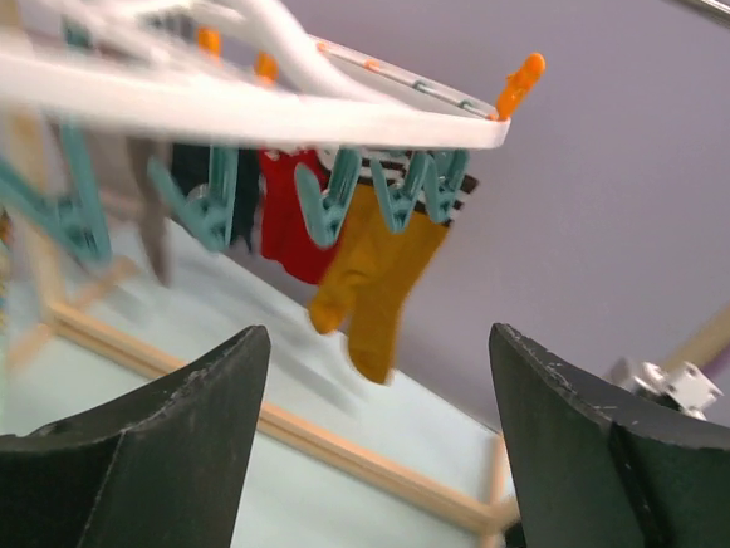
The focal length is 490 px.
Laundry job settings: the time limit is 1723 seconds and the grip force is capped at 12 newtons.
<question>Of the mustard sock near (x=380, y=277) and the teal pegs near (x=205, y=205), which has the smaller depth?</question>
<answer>The teal pegs.</answer>
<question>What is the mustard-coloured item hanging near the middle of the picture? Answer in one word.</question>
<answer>Sock</answer>
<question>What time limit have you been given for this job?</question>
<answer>1723 seconds</answer>
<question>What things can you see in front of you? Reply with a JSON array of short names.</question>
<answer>["white hanging rack", "teal pegs", "orange clips", "socks", "wooden frame", "black gripper fingers", "wall"]</answer>
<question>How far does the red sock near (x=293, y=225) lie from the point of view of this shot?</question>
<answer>~58.6 cm.</answer>
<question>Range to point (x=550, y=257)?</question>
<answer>~58.5 cm.</answer>
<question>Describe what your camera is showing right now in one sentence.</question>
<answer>Your two black gripper fingers point towards a white hanging rack with teal pegs and orange clips, with socks hanging beneath it and a wooden frame below.</answer>
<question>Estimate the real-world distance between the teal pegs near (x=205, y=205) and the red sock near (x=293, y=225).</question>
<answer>~28.6 cm.</answer>
